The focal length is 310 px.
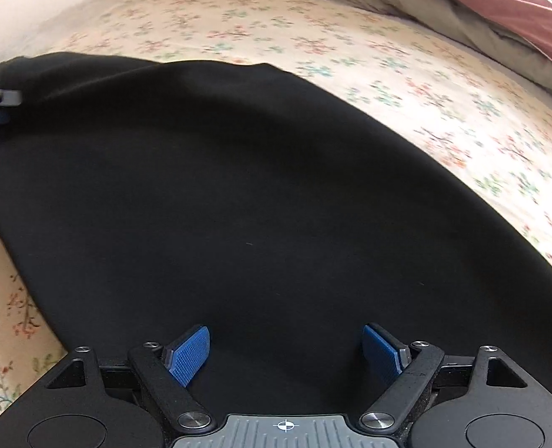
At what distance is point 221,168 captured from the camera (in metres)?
0.203

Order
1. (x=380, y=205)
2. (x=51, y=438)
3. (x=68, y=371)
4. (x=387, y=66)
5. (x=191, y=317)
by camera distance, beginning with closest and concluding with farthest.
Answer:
(x=51, y=438) < (x=68, y=371) < (x=191, y=317) < (x=380, y=205) < (x=387, y=66)

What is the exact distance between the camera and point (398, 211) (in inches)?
7.21

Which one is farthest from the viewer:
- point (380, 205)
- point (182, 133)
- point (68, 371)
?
point (182, 133)

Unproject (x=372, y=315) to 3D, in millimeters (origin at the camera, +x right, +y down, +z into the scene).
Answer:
(51, 48, 156)

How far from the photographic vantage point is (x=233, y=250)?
17.5 cm

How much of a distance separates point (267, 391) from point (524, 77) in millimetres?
661

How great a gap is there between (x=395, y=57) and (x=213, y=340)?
0.387 meters

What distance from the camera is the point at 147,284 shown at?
164 mm

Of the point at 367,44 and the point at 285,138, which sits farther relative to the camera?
the point at 367,44

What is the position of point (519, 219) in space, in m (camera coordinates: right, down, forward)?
(0.206, -0.010, 0.208)

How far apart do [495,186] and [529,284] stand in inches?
4.18

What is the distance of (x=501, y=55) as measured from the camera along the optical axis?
0.398 metres

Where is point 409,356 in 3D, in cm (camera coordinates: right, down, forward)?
(4.4, 4.3, 9.0)

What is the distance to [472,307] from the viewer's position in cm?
15.5

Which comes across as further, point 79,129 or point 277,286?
point 79,129

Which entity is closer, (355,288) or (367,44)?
(355,288)

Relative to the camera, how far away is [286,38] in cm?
35.6

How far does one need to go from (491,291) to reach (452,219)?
5.3cm

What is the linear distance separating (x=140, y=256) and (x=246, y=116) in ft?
0.392

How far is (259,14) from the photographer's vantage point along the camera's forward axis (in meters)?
0.408

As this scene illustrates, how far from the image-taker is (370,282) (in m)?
0.165

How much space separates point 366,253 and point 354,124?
0.091m
